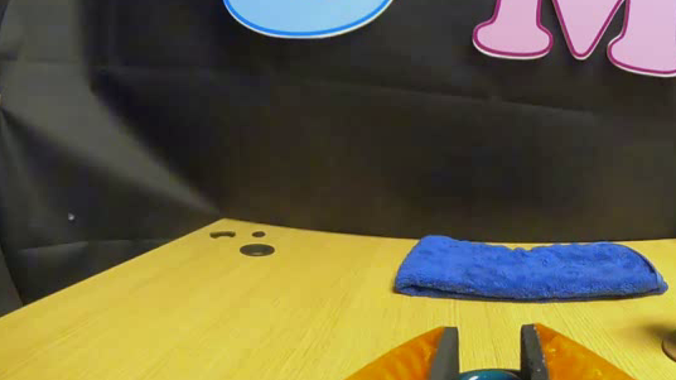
what's the gap in depth from the spot at pixel column 551, row 54 to the spot at pixel column 266, row 121
Report lengths in cm. Format: JSON
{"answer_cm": 14.8}
Would the spot at pixel column 589, row 162 be more than 40cm from the camera in this shot? Format: JSON
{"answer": true}
Say the depth of the spot at pixel column 297, row 283. Report lengths in cm. Format: JSON
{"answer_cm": 54.7}
is the camera less than 100cm away from the spot at pixel column 585, row 118
Format: JSON
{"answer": true}
Could you estimate how far the spot at pixel column 284, row 163 is from the camera, in cm? Format: JSON
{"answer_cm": 70.4}
